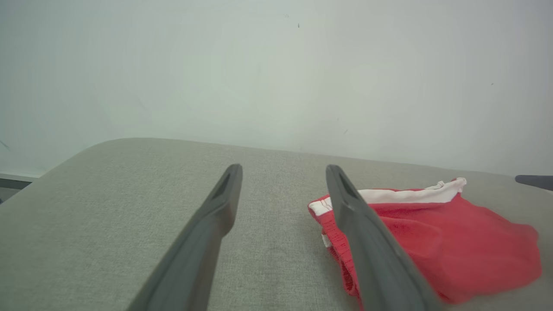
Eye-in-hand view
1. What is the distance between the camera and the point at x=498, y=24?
~48.2cm.
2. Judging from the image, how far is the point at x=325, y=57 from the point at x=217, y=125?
~34.1cm.
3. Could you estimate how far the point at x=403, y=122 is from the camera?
~60.8cm.
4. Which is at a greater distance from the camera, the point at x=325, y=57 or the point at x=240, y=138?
The point at x=240, y=138.
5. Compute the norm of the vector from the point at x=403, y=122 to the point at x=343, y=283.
~56.4cm.
